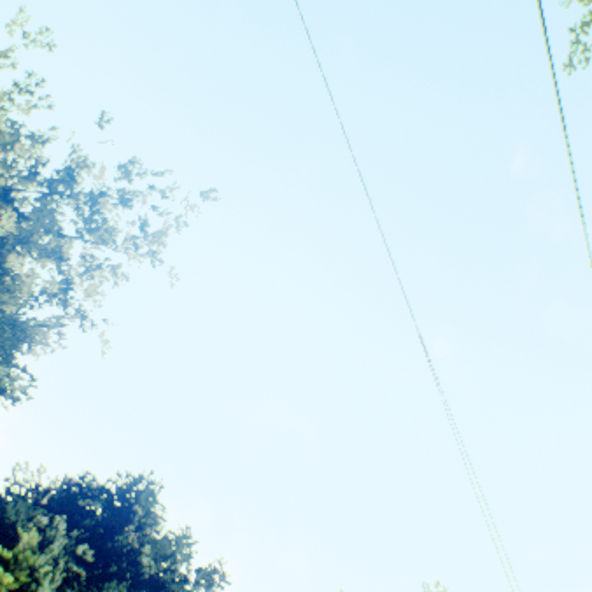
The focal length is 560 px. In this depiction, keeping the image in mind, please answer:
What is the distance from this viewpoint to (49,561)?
52.1 meters

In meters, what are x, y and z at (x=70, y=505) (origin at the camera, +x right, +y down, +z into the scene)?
(-25.37, 23.51, 61.61)

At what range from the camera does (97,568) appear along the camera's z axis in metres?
56.3

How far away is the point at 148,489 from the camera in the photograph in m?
63.4

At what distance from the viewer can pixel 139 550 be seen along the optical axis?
59.8 m

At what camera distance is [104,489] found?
63.6m

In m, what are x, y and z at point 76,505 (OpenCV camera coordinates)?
(-24.83, 23.56, 61.75)

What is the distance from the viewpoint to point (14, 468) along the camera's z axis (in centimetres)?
6630

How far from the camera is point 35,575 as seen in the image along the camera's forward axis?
51.8 m

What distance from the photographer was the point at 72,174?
781 inches

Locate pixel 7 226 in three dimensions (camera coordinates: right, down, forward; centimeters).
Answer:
(-853, -203, 1623)

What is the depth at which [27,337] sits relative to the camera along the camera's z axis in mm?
53570
